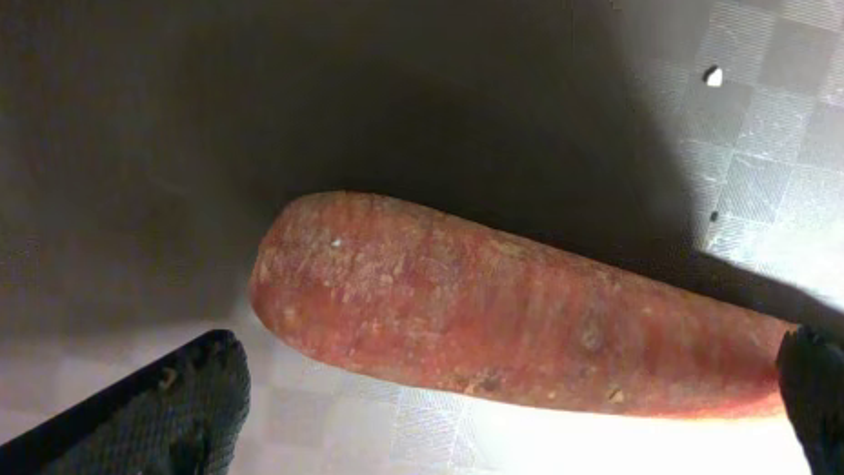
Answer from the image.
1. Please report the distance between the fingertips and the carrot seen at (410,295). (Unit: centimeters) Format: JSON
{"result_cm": 2.0}
